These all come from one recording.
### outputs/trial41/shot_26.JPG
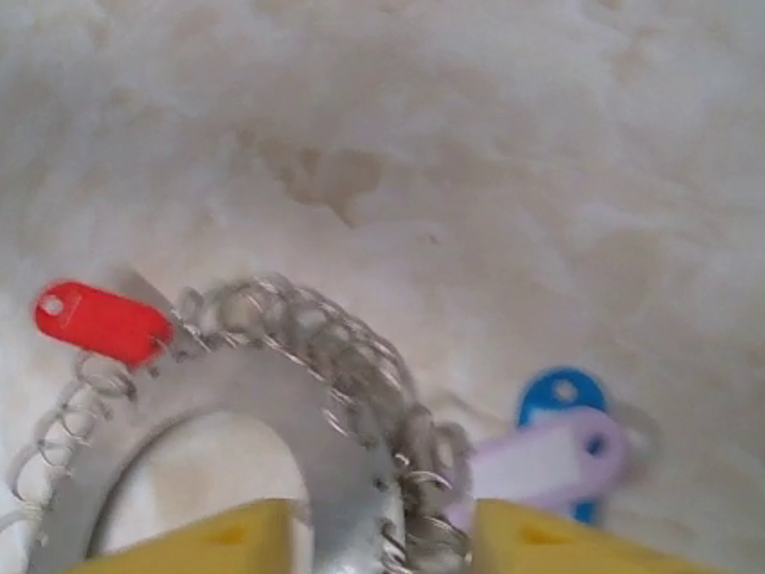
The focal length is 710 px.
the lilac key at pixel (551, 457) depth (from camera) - 0.18 meters
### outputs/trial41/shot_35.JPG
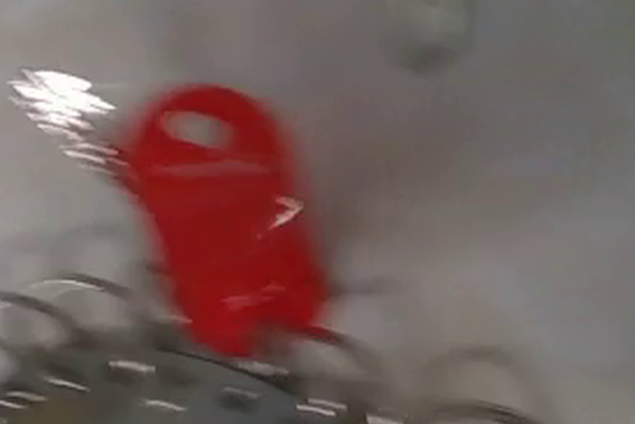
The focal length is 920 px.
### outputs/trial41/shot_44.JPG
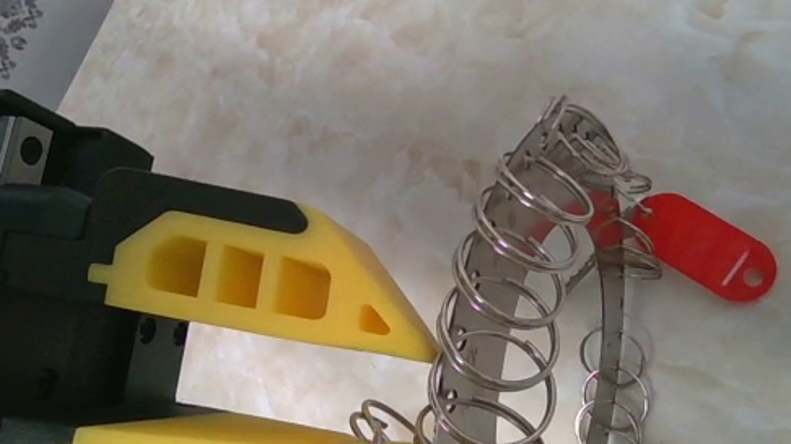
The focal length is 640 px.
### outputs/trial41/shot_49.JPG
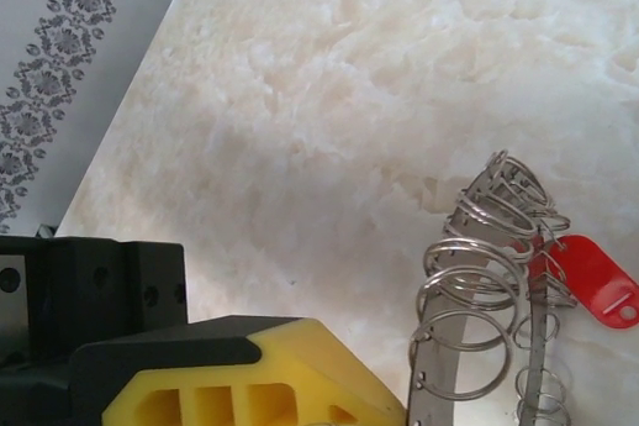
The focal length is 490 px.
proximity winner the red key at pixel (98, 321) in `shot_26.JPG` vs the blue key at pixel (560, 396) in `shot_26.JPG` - the blue key
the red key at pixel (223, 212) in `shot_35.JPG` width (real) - 0.02 meters
